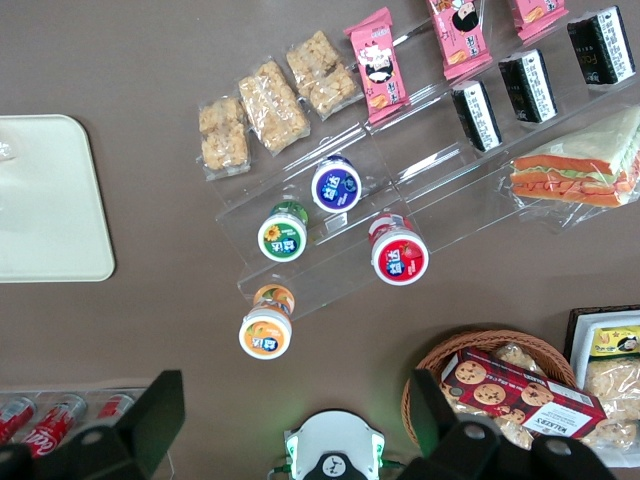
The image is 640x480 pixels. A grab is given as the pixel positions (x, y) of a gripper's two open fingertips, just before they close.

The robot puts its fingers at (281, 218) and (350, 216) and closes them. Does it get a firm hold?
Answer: No

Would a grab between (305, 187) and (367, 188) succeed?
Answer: Yes

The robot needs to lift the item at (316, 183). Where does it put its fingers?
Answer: [[304, 184], [369, 180]]

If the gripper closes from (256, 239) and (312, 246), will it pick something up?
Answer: Yes

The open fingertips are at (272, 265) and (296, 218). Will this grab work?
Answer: No

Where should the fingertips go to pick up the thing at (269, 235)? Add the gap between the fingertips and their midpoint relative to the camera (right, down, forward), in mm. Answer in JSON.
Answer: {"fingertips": [[255, 219], [315, 241]], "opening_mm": 76, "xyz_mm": [-47, -12, 466]}

